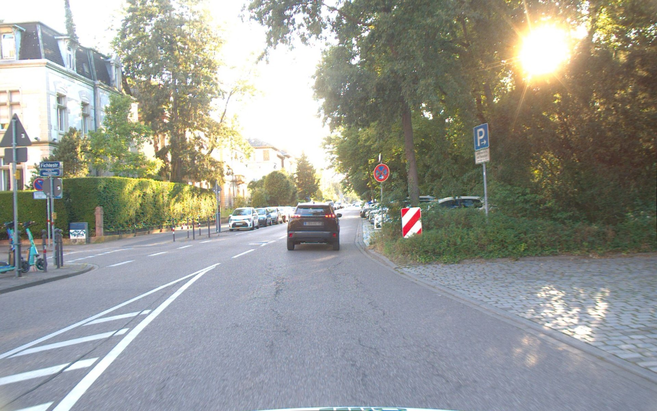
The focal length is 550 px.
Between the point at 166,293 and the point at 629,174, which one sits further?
the point at 629,174

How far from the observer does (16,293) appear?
11.3 meters

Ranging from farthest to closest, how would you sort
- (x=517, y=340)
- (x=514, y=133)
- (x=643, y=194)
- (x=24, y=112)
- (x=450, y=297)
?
(x=24, y=112) → (x=514, y=133) → (x=643, y=194) → (x=450, y=297) → (x=517, y=340)

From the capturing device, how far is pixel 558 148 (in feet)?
52.5

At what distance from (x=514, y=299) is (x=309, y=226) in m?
9.59

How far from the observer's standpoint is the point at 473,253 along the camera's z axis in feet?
45.1

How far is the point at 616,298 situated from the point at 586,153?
6.19 metres

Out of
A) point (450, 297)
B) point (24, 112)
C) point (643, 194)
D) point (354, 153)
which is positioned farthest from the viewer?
point (354, 153)

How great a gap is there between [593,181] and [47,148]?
31.6 metres

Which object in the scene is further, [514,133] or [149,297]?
[514,133]

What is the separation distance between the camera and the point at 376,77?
1747cm

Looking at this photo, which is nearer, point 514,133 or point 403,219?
point 403,219

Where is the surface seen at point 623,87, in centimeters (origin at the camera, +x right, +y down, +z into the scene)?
(745, -280, 1420)

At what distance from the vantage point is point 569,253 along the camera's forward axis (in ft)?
44.9

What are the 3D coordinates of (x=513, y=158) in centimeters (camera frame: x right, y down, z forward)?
(482, -113, 1484)

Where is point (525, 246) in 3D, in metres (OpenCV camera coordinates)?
(4.69, 1.02, 13.55)

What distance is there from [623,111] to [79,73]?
117 feet

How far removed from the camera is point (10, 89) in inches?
1360

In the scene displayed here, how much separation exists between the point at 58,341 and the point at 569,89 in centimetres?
1230

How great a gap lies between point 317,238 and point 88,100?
29000mm

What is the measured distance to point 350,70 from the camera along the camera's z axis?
1442 centimetres

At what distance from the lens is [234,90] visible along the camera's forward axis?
53.1m

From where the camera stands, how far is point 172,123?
4511cm
